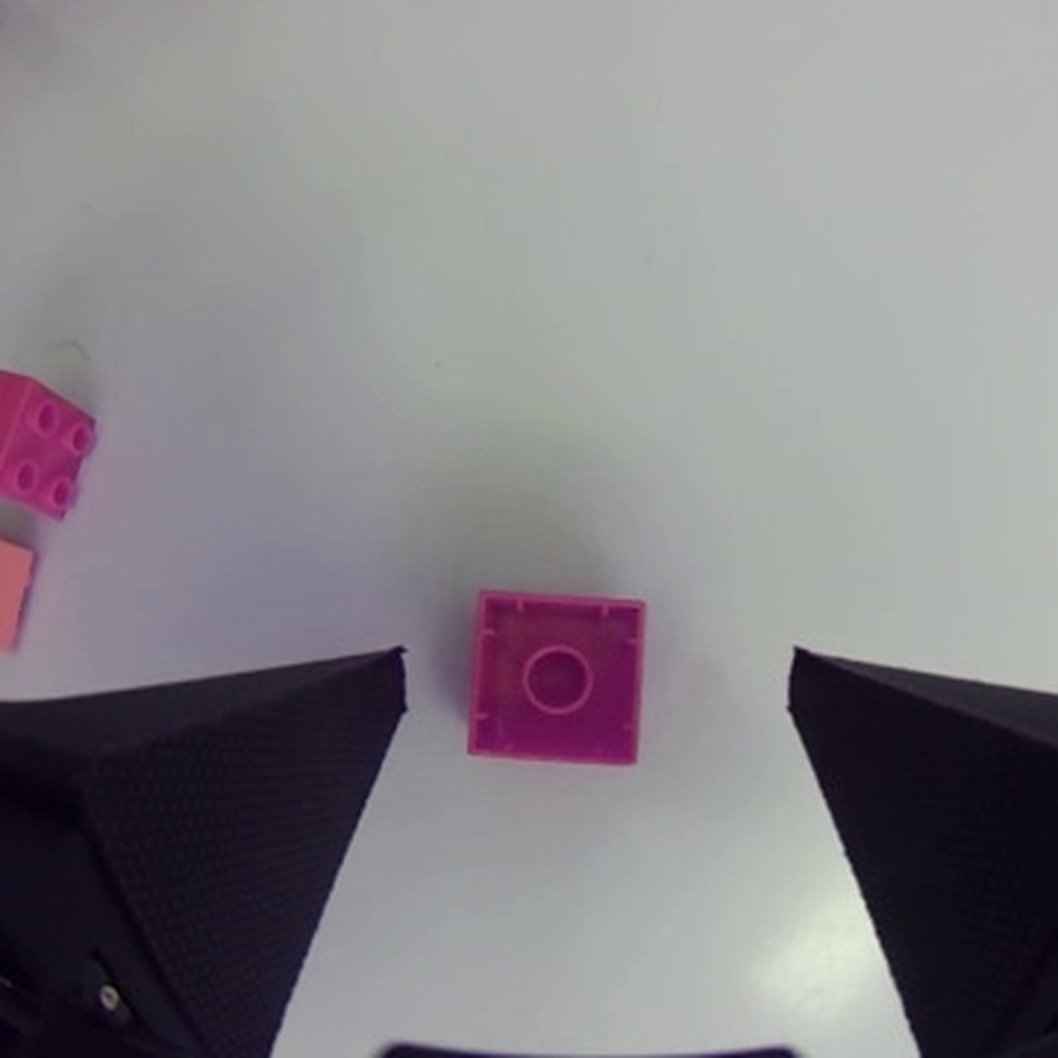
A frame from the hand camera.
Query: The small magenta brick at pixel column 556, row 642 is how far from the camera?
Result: roughly 12.8 cm
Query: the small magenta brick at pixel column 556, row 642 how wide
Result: roughly 3.1 cm
